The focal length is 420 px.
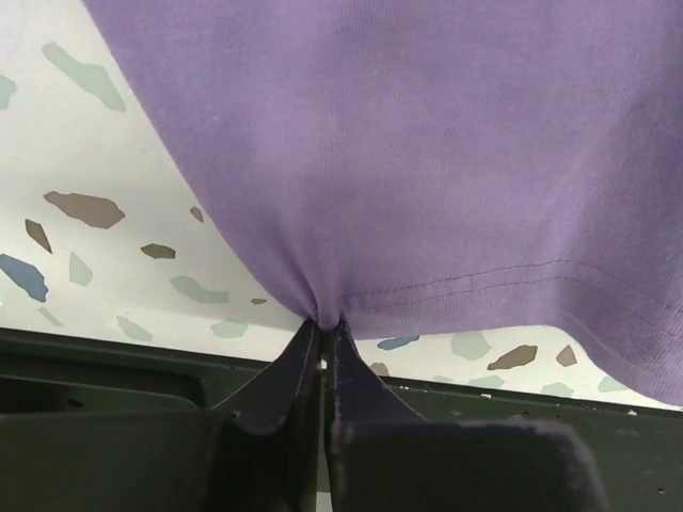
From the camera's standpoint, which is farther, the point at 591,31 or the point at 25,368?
the point at 25,368

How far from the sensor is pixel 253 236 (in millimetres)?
121

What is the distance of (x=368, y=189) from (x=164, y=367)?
0.374 ft

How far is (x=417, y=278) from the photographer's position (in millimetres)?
131

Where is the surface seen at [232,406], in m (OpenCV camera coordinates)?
(-0.021, 0.027, 0.075)

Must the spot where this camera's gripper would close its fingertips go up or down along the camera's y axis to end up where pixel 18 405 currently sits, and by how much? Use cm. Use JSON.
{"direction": "down", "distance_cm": 3.3}

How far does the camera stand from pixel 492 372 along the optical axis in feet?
0.540

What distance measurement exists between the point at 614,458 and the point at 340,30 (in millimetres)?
232

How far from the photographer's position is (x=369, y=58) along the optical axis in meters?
0.088

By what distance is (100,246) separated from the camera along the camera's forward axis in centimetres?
12.6

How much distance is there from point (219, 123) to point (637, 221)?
4.20 inches

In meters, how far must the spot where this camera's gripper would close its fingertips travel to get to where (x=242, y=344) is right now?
0.034

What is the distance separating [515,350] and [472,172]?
8.1 centimetres

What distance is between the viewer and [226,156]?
10.5 cm

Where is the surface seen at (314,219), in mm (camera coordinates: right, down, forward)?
(-10, -11, 117)

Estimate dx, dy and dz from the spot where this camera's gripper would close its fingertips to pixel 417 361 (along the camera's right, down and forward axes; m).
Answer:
(0.035, 0.015, 0.013)

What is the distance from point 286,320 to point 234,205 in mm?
50

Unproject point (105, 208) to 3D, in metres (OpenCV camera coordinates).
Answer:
(-0.069, -0.014, 0.117)

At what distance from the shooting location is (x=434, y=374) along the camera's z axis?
0.547ft

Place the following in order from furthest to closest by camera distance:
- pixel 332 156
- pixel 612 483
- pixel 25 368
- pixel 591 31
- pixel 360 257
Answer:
pixel 612 483
pixel 25 368
pixel 360 257
pixel 332 156
pixel 591 31

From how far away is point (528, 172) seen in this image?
10.5cm

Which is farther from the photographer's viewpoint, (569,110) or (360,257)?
(360,257)

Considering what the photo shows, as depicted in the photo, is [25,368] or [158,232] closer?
[158,232]

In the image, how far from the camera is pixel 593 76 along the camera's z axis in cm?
8.9

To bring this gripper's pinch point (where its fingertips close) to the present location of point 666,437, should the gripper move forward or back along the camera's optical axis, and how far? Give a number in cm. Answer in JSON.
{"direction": "forward", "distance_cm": 4.2}

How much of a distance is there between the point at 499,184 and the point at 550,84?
0.084 feet

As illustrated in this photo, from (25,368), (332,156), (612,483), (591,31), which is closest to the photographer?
(591,31)
